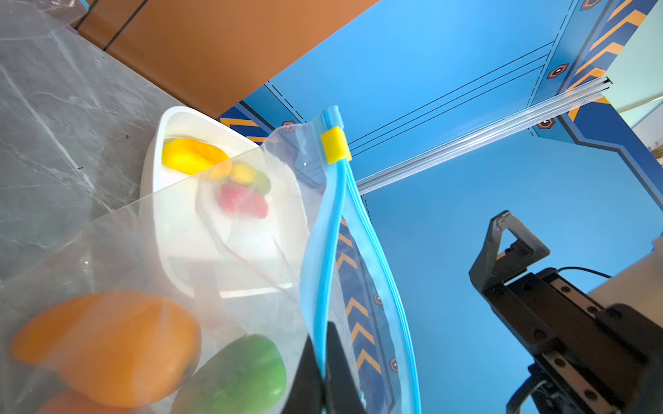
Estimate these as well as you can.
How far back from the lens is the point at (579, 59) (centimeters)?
Estimated at 59.7 centimeters.

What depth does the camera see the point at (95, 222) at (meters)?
Around 0.281 meters.

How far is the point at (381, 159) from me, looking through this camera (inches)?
That's 33.6 inches.

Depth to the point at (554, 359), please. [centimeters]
Looks like 17.4 centimeters.

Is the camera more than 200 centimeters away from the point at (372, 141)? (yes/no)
No.

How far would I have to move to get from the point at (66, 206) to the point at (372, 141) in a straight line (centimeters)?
That's roughly 68.6 centimeters.

